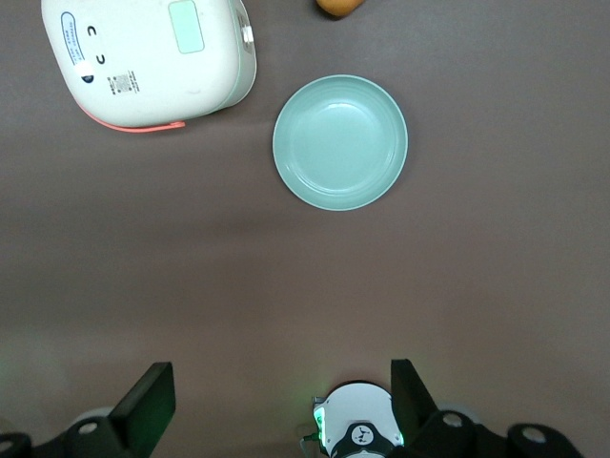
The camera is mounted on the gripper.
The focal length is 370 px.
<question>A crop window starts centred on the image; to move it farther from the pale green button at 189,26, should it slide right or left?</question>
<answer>right</answer>
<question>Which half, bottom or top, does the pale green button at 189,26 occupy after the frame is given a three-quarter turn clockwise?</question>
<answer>bottom</answer>
